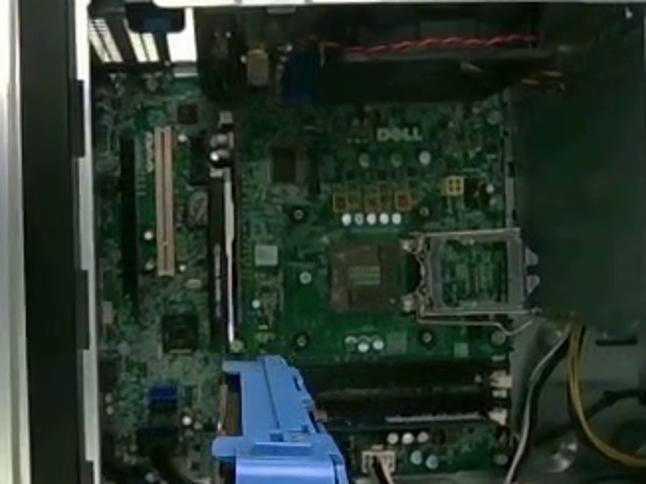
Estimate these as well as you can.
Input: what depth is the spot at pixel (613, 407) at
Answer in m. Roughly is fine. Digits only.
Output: 0.51
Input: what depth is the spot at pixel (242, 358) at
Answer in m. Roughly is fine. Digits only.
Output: 0.46
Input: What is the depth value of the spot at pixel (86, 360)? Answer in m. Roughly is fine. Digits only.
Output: 0.30
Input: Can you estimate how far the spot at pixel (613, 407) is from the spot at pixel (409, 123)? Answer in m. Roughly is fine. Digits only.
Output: 0.22
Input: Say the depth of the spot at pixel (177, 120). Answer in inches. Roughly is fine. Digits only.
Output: 18
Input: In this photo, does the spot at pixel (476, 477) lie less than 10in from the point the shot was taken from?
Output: No.
